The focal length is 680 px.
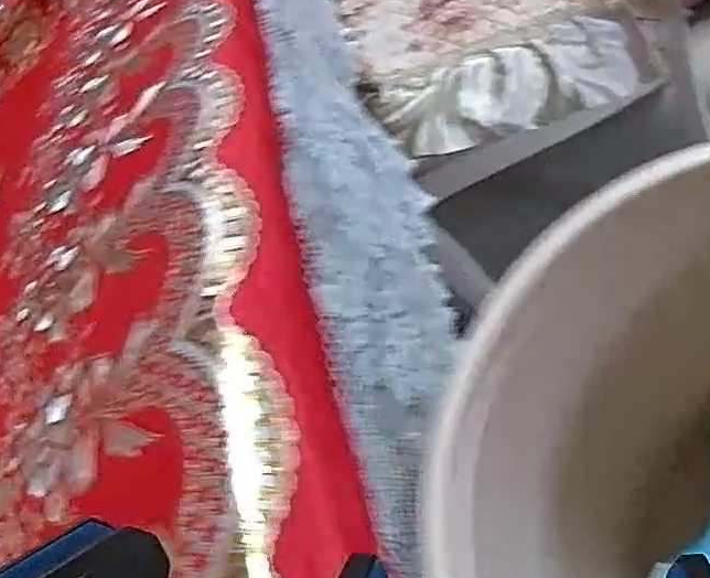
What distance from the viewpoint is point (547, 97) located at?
695 millimetres

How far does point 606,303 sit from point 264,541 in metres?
0.170

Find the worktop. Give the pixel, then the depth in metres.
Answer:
[89, 277], 0.356 metres

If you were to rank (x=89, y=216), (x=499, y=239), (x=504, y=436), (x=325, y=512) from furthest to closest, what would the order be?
(x=499, y=239) → (x=89, y=216) → (x=504, y=436) → (x=325, y=512)

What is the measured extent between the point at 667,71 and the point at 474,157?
24.5 centimetres

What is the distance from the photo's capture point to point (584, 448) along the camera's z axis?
1.007 ft

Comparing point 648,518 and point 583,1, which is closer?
point 648,518

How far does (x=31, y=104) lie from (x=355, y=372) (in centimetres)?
54.9

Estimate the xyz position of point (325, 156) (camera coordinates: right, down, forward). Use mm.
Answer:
(-20, -80, 410)

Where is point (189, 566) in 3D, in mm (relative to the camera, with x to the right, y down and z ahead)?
(-61, 92, 219)

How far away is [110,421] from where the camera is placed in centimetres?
28.3

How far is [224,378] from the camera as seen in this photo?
25.2 centimetres

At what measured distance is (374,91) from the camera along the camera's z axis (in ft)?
2.521

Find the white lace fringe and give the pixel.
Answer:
(342, 236)

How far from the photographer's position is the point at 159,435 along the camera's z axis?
25.9cm

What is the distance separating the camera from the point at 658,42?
0.672m

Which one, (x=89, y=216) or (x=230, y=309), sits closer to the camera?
(x=230, y=309)

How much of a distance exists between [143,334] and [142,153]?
5.54 inches

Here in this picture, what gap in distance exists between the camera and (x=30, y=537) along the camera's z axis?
11.37 inches
